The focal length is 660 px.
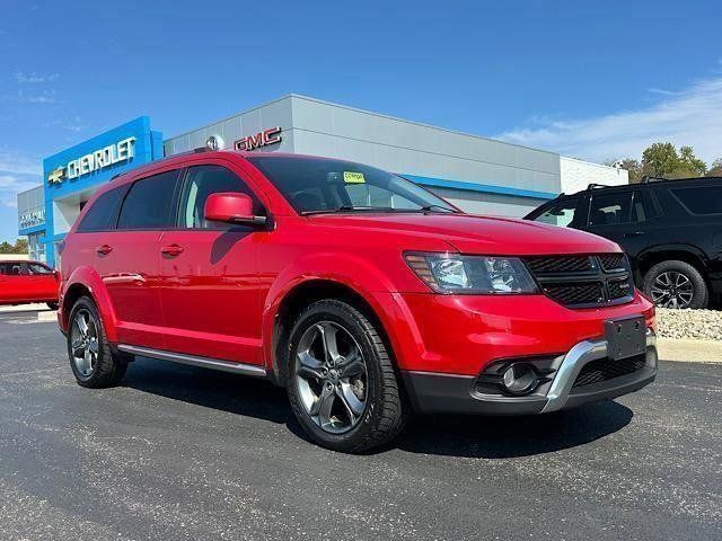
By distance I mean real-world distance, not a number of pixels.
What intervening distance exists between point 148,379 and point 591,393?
435 cm

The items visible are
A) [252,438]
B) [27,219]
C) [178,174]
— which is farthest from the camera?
[27,219]

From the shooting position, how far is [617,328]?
11.3 feet

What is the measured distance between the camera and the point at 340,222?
3.79 metres

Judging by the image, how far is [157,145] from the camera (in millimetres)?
28234

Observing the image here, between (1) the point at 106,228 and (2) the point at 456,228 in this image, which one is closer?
(2) the point at 456,228

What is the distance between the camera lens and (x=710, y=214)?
7875 millimetres

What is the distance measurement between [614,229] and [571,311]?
5.69 m

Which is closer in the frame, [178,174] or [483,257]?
[483,257]

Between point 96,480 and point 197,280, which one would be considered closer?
point 96,480

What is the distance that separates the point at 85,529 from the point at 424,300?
182cm

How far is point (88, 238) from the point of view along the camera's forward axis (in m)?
5.93

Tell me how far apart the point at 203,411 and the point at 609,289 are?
9.49 ft

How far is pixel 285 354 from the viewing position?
155 inches

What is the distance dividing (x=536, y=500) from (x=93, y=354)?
4233mm

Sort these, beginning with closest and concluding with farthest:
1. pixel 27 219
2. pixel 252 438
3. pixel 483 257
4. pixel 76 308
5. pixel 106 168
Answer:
pixel 483 257 → pixel 252 438 → pixel 76 308 → pixel 106 168 → pixel 27 219

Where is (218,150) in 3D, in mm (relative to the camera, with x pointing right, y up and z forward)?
(-1090, 918, 5051)

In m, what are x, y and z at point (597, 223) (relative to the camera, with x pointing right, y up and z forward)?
(3.14, 0.62, 8.79)

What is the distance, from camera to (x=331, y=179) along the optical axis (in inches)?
185

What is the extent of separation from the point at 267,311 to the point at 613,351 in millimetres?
1954

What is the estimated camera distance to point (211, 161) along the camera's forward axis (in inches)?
190

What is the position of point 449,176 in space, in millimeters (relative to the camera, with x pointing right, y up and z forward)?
(3945, 4197, 29453)

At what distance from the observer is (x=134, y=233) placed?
5.28 meters
